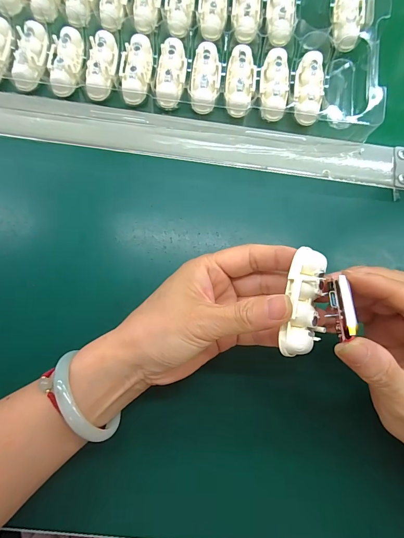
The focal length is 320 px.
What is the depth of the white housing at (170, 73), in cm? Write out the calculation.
Opposite edges: (176, 38), (165, 110)
True size ≈ 6.4 cm
Size in the image = √((176 − 165)² + (110 − 38)²) = 73 px
Depth = focal length × true size ÷ size in the image = 320 × 6.4 ÷ 73 = 28.1 cm
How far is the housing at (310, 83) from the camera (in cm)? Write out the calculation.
Opposite edges: (310, 50), (307, 126)
True size ≈ 6.7 cm
Size in the image = √((310 − 307)² + (126 − 50)²) = 76 px
Depth = focal length × true size ÷ size in the image = 320 × 6.7 ÷ 76 = 28.2 cm
